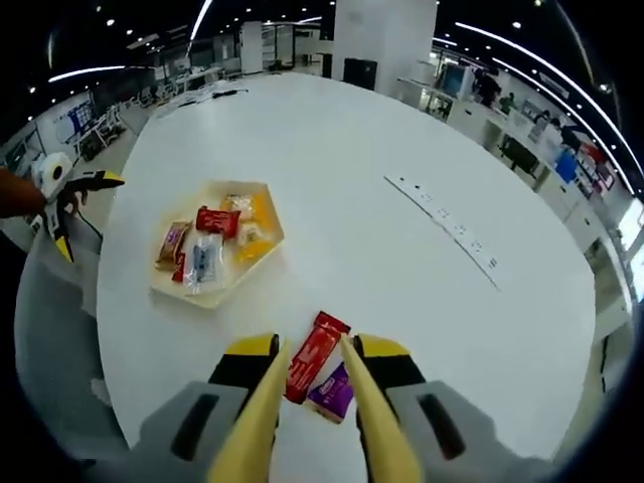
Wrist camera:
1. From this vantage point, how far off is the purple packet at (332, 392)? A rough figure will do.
16 cm
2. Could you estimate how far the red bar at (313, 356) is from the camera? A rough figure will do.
18 cm
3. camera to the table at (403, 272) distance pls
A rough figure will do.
26 cm
